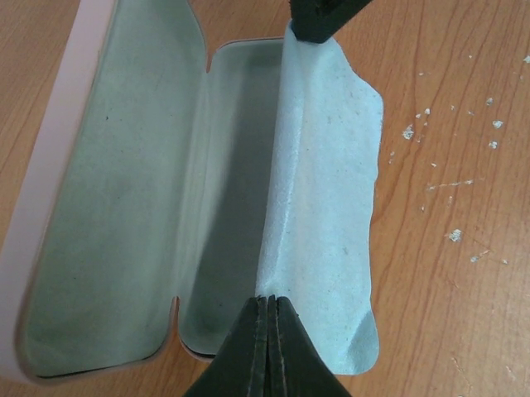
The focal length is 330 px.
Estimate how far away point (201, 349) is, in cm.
13.9
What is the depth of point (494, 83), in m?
0.170
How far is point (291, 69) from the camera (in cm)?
14.0
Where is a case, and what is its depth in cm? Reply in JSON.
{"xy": [216, 188], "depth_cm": 16.3}
